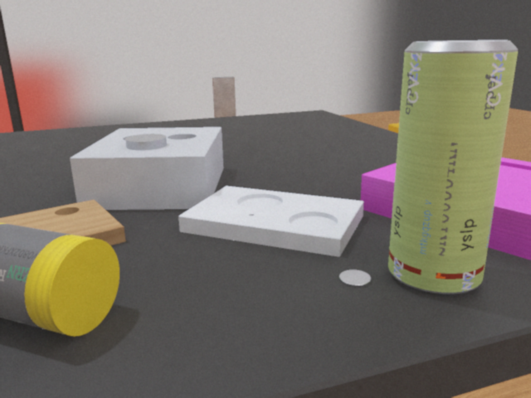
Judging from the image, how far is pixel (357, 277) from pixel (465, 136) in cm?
10.2

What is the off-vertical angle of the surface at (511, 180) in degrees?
90

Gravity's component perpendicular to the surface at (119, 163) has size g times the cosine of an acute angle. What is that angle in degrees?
90

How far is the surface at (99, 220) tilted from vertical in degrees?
90

